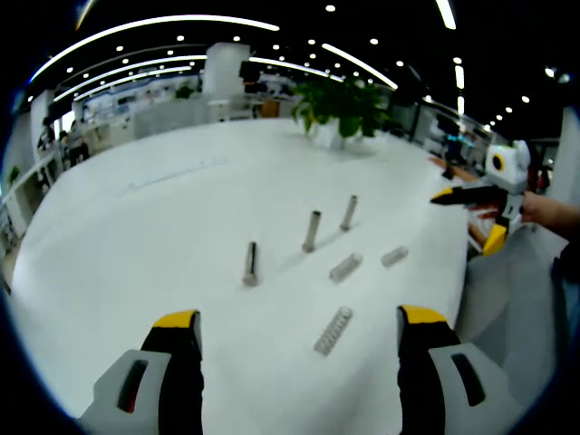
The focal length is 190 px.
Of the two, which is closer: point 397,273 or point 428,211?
point 397,273

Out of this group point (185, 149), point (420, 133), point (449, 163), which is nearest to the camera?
point (185, 149)

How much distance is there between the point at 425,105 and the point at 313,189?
5750mm

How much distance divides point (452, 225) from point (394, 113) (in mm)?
5133

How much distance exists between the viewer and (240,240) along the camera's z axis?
0.813 ft

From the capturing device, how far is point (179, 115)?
761mm

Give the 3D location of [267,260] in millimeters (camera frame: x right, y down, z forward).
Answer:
(-33, 46, 228)

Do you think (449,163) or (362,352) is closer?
(362,352)

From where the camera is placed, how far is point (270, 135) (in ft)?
2.375

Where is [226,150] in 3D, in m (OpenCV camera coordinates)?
(-0.208, -0.215, 0.526)

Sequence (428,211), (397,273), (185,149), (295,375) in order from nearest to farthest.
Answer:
(295,375), (397,273), (428,211), (185,149)

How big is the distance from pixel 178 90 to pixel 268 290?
10.725 ft

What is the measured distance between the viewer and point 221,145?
0.564 meters

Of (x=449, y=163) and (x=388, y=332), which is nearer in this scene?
(x=388, y=332)

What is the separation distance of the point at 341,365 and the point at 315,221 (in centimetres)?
15.7

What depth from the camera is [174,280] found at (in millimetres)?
181

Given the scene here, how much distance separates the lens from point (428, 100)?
11.710 feet

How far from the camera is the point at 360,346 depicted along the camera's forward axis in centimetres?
15.2

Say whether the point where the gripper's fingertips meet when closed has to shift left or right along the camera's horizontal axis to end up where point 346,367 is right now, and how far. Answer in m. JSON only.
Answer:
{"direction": "right", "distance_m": 0.043}

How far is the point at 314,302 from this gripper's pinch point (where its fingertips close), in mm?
81

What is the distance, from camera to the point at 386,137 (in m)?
1.294

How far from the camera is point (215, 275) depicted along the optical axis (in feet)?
0.651

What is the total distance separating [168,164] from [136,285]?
1.247 ft

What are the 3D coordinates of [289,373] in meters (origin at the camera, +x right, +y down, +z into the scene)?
(-0.005, 0.130, 0.127)

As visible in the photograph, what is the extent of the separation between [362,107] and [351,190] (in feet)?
1.121

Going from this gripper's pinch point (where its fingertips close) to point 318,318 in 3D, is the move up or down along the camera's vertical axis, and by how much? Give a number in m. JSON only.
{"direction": "down", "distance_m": 0.038}

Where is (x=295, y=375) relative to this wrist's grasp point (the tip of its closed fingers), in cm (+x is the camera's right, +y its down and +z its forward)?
(-0.3, 7.3, 1.1)
